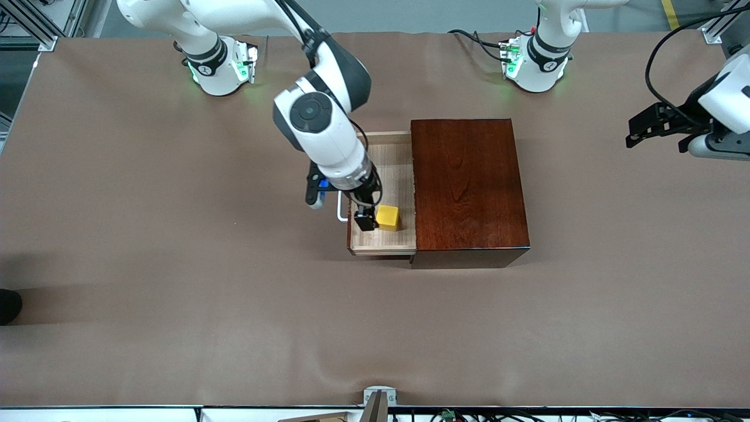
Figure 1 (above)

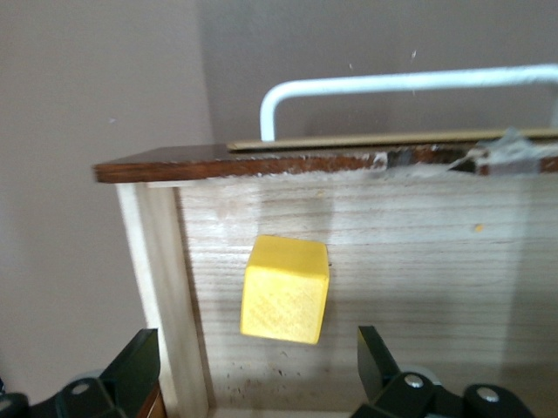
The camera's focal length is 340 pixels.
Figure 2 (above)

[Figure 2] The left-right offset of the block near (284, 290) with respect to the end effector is 1.3 centimetres to the right.
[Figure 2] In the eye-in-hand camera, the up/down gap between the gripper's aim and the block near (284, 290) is 0.5 centimetres up.
